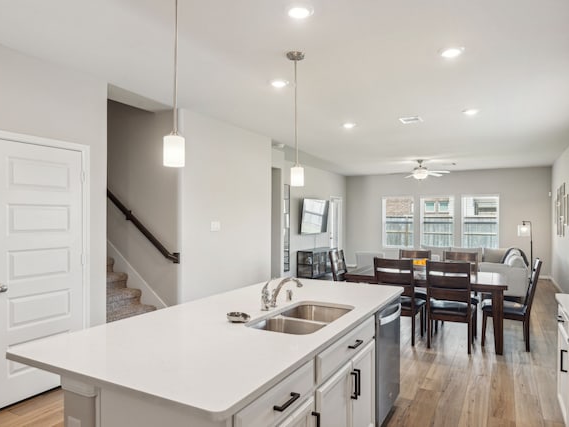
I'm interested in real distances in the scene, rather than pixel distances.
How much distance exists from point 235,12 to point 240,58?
0.72 metres

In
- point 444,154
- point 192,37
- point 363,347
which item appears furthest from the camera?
point 444,154

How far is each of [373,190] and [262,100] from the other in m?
7.82

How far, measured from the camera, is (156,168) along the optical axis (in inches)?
185

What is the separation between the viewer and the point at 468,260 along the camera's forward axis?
606cm

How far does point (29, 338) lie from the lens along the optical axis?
3.14 m

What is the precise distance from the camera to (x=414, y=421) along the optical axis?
277 cm

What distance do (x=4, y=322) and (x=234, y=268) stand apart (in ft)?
9.18

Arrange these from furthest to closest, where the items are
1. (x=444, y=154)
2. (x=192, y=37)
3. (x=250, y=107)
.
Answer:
1. (x=444, y=154)
2. (x=250, y=107)
3. (x=192, y=37)

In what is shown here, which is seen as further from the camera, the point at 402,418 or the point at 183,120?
the point at 183,120

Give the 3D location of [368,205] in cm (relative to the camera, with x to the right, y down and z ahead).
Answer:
(244, -23, 1161)

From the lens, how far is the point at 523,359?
3.96 meters

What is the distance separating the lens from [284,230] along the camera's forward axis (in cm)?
795

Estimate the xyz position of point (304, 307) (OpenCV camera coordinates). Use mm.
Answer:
(127, 595, 2532)

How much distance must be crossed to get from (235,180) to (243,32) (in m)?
2.84

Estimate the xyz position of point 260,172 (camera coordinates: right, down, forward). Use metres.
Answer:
(-0.36, -0.61, 5.96)

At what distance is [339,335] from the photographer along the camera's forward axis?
6.15ft

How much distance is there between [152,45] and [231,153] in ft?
8.05

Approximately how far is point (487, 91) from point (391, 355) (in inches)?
107

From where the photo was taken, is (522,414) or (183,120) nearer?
(522,414)

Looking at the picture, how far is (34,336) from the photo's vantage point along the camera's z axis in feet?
10.4

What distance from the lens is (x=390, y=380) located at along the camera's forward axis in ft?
9.00
